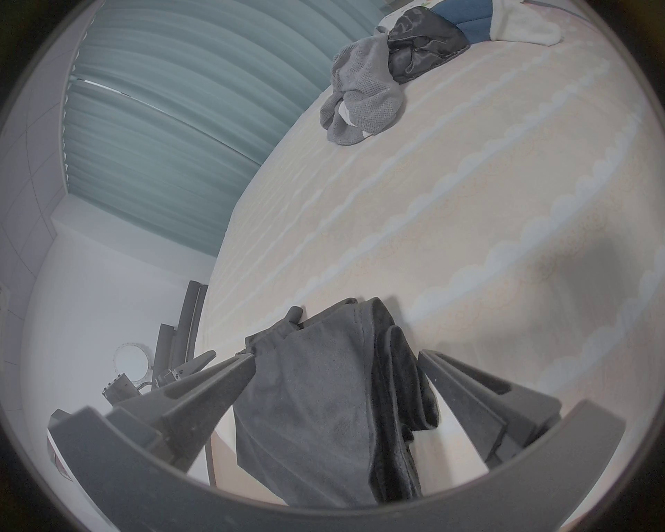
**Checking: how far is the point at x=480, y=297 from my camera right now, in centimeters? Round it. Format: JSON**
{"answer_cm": 9}

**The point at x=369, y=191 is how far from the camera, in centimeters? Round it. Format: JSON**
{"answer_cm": 19}

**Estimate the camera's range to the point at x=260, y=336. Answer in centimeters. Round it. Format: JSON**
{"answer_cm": 24}

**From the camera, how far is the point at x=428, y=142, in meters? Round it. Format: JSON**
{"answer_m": 0.15}

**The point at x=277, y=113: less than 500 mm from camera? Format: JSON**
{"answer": false}

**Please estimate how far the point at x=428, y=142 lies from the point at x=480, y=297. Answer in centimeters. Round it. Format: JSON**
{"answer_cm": 16}

